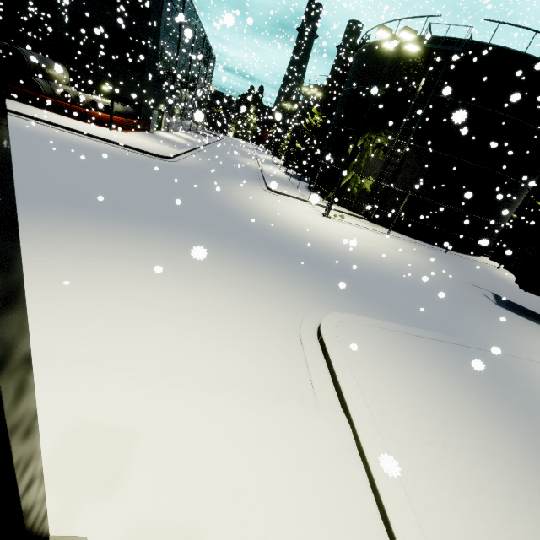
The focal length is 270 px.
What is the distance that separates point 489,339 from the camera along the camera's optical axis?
8.86m

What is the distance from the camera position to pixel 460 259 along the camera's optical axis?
1959 centimetres

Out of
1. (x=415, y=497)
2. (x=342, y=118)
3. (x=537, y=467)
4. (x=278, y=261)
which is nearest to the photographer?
(x=415, y=497)

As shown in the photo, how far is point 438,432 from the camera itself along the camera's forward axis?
433 cm

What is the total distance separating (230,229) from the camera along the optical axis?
10562 mm

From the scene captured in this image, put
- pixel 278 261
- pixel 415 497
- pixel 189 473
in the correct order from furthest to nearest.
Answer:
pixel 278 261 → pixel 415 497 → pixel 189 473

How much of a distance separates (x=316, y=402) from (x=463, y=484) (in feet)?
7.03

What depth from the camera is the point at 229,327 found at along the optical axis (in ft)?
17.9

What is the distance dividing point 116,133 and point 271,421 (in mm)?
24759

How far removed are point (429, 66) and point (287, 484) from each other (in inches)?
931

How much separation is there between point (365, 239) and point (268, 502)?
48.9 feet

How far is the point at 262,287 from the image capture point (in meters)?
7.32

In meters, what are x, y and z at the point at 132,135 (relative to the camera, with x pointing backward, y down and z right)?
(-24.19, -12.06, -12.36)

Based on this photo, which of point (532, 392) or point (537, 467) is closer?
point (537, 467)

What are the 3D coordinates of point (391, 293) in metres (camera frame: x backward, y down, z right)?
(-9.82, 0.84, 4.40)

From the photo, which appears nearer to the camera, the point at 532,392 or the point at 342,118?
the point at 532,392

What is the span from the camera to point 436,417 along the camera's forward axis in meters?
4.63

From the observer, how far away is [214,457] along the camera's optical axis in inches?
124

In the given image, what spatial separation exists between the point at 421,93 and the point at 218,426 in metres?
23.2

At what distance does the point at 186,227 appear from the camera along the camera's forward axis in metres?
9.42

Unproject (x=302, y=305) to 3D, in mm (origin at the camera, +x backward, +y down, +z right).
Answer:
(-7074, 940, 851)

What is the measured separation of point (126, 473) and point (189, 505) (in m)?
0.72

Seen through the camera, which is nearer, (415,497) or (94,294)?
(415,497)
